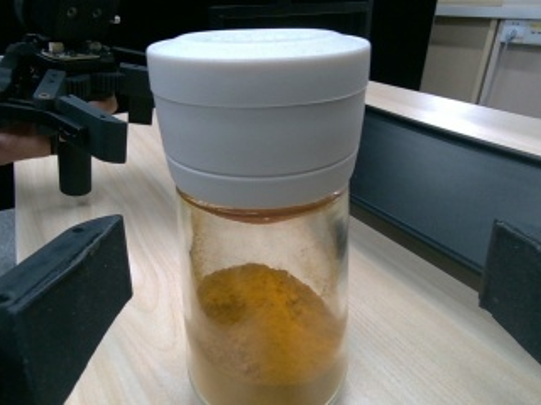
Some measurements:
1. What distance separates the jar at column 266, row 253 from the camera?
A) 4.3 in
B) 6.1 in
A)
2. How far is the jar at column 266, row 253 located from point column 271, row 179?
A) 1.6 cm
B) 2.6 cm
B)
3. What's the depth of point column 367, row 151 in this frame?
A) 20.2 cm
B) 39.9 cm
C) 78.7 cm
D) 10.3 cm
B)
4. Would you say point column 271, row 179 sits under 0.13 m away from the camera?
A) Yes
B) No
A)
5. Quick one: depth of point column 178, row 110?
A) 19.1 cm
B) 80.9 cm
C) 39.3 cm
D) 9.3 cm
D)
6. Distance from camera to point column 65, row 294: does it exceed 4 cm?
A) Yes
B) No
A)
